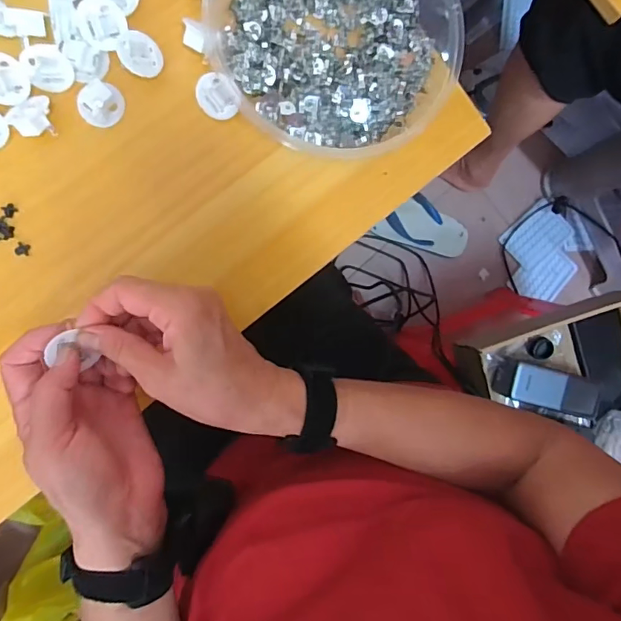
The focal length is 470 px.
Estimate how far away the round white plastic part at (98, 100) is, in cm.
34.7
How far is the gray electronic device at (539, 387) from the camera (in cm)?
64.0
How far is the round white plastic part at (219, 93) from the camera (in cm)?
35.4
